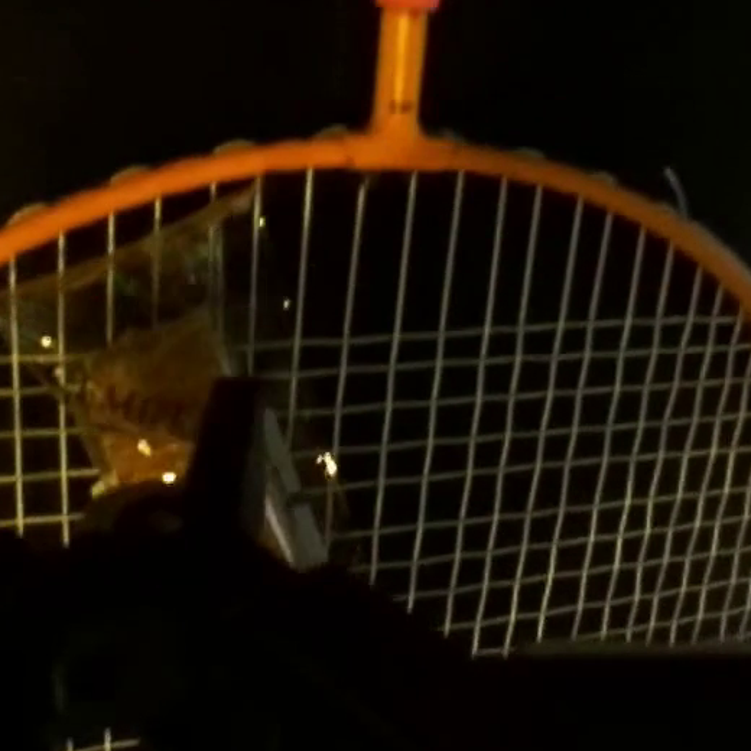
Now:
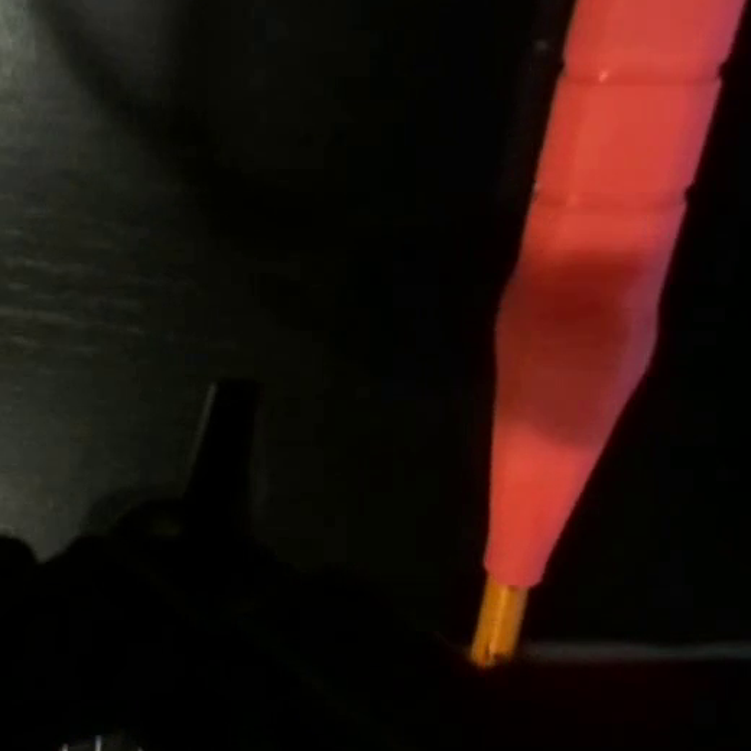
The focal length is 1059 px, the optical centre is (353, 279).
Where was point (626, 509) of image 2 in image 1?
[487, 25]
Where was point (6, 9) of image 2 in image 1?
out of view
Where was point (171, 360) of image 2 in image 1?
out of view
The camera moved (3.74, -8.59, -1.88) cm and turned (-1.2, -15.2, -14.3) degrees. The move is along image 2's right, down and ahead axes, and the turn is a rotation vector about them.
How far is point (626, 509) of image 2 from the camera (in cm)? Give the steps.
Match in image 1: (487, 25)
Lens distortion: small
Corrected for the turn = (487, 25) rotated by (1.2, 15.2, 14.3) degrees = (857, 61)
Disparity in y = 61 - 509 = -448 px
Pixels from centre = 61 - 279 = -218 px
Depth = (focal length * move down - pixels from centre * move ahead) / disparity = (1059 * (-8.59) - (-218) * (-1.88)) / (-448) = (-9096.81 - 409.84) / (-448) = -9506.65 / (-448) = 21.2 cm
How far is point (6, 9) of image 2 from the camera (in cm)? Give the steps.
Match in image 1: out of view, so can't triangulate
Estimated depth ~ 17.7 cm
